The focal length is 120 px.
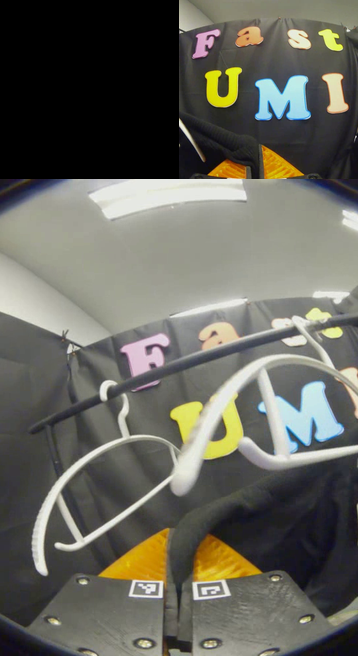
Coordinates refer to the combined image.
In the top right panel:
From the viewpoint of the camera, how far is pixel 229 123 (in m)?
0.675

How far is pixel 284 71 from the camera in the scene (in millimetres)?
742

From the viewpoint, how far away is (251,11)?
6.384 ft

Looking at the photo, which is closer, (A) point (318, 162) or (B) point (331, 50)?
(A) point (318, 162)

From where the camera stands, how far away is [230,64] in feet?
2.565

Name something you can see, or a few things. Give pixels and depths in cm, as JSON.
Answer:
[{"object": "garment", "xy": [225, 141], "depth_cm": 11.0}]

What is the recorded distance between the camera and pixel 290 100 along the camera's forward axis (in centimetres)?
69.3

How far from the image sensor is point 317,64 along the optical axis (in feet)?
2.427

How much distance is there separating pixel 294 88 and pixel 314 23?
757 mm

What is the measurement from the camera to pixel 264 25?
883 mm

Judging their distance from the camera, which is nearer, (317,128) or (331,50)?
(317,128)

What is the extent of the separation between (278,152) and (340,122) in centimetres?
45.3

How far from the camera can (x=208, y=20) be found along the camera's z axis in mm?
2011

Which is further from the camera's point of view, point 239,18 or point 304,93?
point 239,18

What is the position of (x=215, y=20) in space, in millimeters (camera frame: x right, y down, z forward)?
(-1161, -1870, 2073)

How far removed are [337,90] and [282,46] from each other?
0.512 metres

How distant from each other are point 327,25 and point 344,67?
1.725ft

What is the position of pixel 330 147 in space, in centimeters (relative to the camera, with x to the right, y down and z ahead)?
(41.9, 41.3, 60.1)
